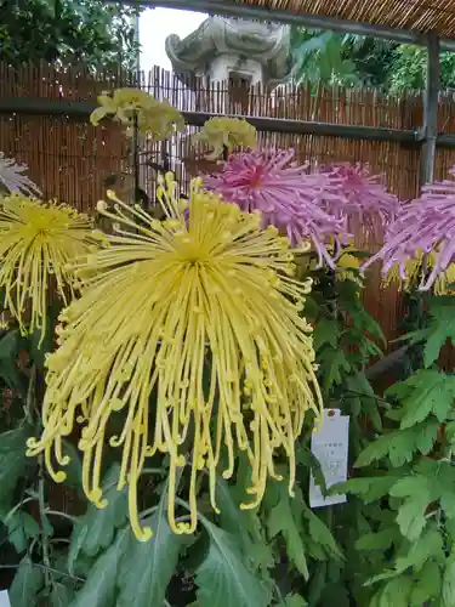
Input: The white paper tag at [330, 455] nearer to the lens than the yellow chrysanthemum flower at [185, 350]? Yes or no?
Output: no
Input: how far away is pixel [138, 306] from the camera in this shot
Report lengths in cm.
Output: 56.9 cm.
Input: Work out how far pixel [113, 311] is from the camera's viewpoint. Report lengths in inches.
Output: 22.4 in.
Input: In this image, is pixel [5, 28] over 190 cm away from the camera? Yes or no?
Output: no
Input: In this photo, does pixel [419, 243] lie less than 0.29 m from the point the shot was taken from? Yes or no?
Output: no
